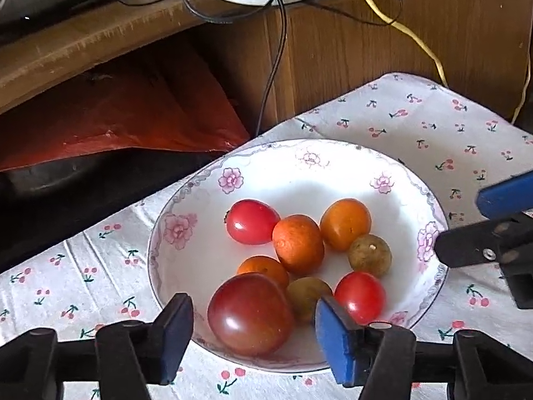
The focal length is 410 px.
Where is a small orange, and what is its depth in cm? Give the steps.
Pixel: (347, 216)
Edges: (323, 239), (365, 206)
Span in pixels = sqrt((365 - 323)^2 + (239 - 206)^2) = 53 px
True span ≈ 3.4 cm
Depth = focal length * true span / span in pixels = 410 * 3.4 / 53 = 26.3 cm
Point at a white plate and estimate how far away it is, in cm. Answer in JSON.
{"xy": [298, 176], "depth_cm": 30.9}
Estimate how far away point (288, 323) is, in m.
0.196
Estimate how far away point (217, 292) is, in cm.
19.7
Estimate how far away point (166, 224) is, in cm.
26.9
